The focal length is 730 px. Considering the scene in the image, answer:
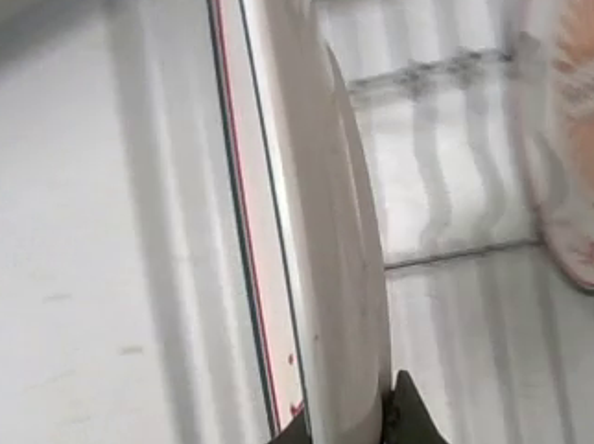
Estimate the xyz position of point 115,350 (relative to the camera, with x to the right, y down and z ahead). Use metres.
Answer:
(-0.123, 0.090, 0.510)

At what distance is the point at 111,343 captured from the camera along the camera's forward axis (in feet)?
1.680

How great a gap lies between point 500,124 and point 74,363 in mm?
331

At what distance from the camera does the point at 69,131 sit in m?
0.539

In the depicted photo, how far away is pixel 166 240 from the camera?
504 mm

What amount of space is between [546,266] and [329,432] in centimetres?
34.6

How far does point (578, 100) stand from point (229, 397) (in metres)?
0.283

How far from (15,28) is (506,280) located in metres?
0.390

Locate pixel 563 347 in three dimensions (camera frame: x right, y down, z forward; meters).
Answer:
(0.157, 0.073, 0.407)

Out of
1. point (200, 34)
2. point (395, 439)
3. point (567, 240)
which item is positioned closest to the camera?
point (395, 439)

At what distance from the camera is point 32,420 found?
529 mm

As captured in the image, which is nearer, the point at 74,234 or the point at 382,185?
the point at 382,185

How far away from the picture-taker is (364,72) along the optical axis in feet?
1.536

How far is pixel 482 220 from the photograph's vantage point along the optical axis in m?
0.432

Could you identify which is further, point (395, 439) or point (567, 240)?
point (567, 240)

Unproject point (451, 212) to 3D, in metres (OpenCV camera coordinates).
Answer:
(0.095, -0.006, 0.439)

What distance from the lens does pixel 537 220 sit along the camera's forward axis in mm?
421

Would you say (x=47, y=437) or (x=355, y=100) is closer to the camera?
(x=355, y=100)

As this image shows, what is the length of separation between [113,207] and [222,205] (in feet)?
0.267

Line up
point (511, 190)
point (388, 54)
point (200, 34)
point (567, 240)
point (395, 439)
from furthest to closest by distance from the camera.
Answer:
1. point (200, 34)
2. point (388, 54)
3. point (511, 190)
4. point (567, 240)
5. point (395, 439)

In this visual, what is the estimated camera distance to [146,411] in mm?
498

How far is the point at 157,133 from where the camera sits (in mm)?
514

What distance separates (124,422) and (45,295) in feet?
0.352
